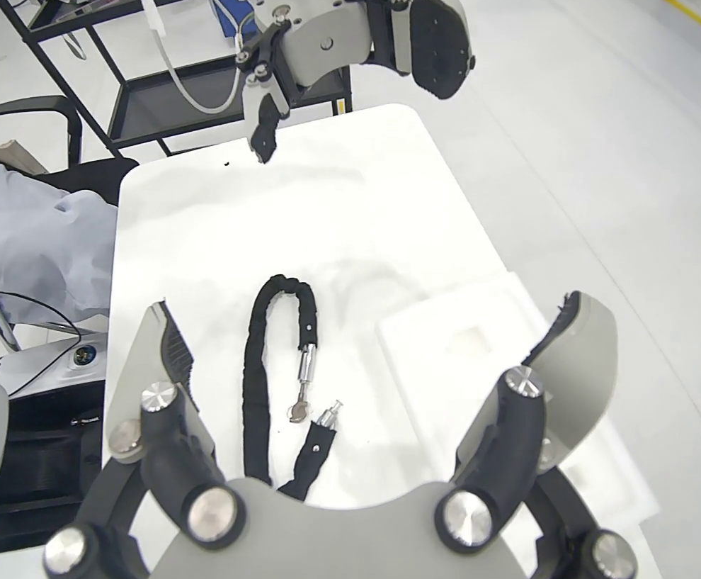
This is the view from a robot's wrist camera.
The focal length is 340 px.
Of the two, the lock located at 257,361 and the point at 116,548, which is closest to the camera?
the point at 116,548
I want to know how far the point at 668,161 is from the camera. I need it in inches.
51.4 inches
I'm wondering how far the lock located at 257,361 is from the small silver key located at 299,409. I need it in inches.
3.3 inches
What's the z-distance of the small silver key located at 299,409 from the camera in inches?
17.0 inches
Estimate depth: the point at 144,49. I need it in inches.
81.2 inches
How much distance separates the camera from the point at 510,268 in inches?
45.1 inches
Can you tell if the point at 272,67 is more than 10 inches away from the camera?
nope
